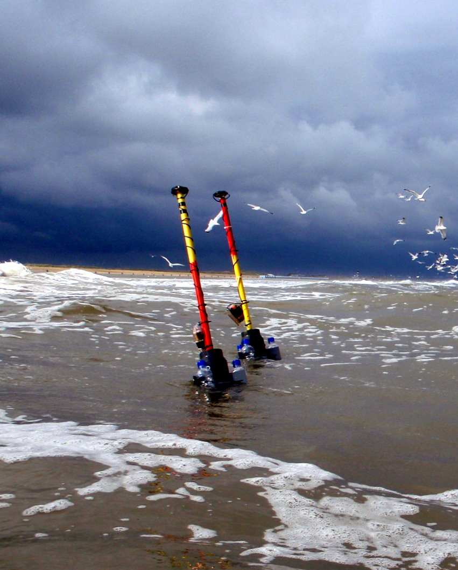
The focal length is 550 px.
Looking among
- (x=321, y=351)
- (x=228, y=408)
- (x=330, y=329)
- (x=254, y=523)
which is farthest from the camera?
(x=330, y=329)

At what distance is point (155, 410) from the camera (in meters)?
6.66

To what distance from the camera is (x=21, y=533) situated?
121 inches

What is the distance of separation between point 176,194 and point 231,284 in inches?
1799

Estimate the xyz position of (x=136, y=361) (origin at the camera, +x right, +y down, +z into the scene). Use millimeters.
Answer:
(-1756, 1453, 10477)

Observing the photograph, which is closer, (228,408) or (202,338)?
(228,408)

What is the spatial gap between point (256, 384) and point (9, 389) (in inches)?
144

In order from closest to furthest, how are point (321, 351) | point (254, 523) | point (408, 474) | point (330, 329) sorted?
point (254, 523), point (408, 474), point (321, 351), point (330, 329)

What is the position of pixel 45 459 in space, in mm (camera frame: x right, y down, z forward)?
(-1513, 1436, 4527)

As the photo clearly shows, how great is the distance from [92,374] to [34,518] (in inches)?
225

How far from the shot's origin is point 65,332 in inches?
525

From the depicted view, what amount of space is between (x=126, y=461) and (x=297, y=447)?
1615mm

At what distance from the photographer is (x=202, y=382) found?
8.35 meters

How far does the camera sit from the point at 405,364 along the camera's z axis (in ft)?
34.2

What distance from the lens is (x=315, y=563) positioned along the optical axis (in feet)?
9.56

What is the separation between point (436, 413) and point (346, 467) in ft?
8.35

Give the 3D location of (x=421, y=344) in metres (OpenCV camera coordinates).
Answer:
(4.64, 1.43, 13.21)

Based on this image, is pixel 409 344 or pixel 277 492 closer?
pixel 277 492

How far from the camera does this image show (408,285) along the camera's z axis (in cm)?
5041

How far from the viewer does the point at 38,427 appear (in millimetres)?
5520

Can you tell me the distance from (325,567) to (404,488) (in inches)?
59.9

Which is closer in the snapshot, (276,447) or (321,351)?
(276,447)

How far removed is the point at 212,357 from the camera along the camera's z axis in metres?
8.56
